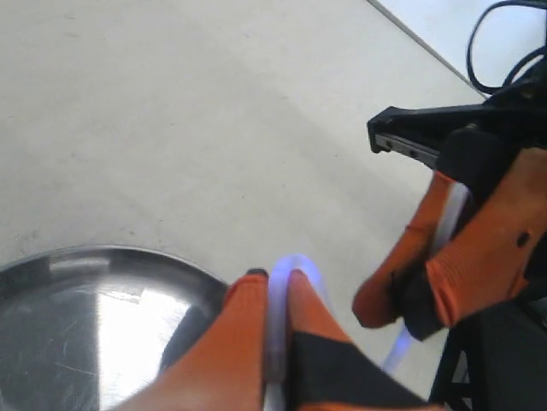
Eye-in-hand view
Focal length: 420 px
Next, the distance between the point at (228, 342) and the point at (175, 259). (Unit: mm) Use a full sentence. Taking depth into account, the point at (228, 342) and the point at (175, 259) are 226 millimetres apart.
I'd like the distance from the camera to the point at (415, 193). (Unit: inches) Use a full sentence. The point at (415, 193) lies at roughly 18.2 inches from the camera.
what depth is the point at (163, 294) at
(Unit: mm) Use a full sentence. From where the picture was taken, the point at (163, 294) is about 289 millimetres away.
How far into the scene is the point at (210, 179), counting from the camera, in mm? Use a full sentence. The range from the camera to the point at (210, 179) is 355 millimetres.
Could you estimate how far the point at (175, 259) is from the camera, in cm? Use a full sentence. The distance from the camera to the point at (175, 259) is 29.5 centimetres.
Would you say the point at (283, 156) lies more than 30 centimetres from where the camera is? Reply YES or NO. YES
